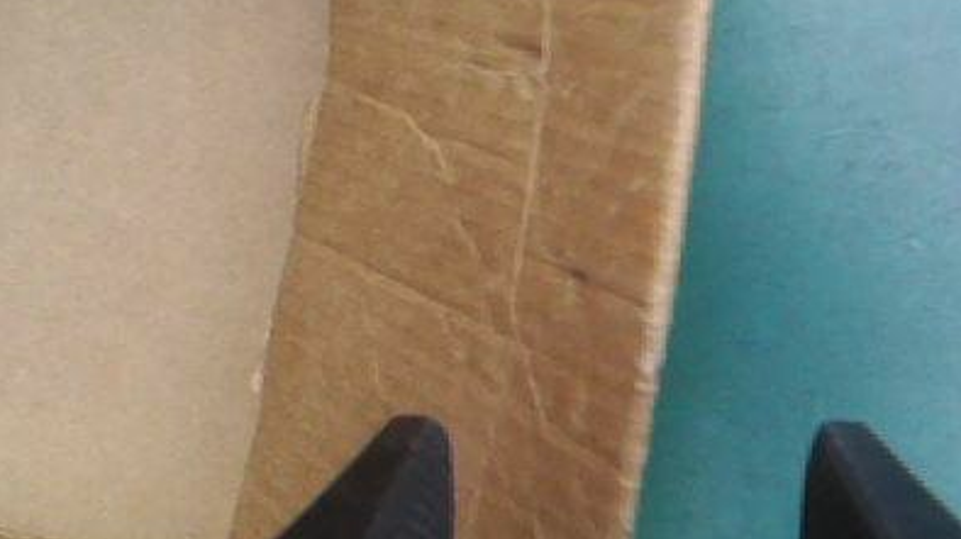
Is the box at <179, 228> leftwards compared to the claw?

yep

How far ahead of your fingertips is the box at <179, 228>, counting only the way the gripper faces? Answer in a sentence.

The forward distance from the fingertips along the tool axis to the box at <179, 228> is 13.7 centimeters.

